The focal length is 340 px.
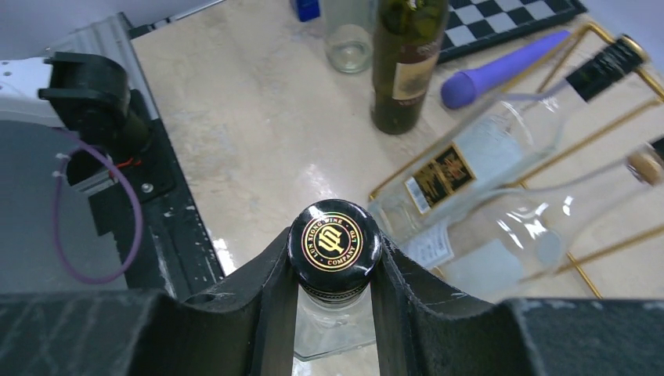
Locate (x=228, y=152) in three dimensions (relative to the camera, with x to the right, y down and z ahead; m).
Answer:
(-0.160, -0.059, 0.495)

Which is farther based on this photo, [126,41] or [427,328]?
[126,41]

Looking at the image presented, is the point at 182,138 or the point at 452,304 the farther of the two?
the point at 182,138

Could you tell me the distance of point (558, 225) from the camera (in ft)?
0.864

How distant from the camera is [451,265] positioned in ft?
0.992

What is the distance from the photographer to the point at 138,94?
0.536 meters

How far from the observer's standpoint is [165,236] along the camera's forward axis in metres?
0.442

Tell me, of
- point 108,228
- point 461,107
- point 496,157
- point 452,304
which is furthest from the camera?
point 461,107

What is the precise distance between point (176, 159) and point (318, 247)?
1.493ft

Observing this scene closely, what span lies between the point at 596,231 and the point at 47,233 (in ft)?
2.341

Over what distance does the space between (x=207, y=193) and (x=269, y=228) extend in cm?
10.4

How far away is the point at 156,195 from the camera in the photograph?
1.519ft

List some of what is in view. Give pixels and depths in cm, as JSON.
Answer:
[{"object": "cap", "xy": [334, 244], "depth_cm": 10.3}]

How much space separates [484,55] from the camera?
1.760 feet

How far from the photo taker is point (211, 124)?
51.5 cm

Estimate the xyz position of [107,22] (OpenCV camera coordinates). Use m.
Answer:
(-0.419, -0.309, 0.610)

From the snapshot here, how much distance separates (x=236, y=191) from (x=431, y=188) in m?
0.267

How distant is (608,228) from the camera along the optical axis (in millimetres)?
422
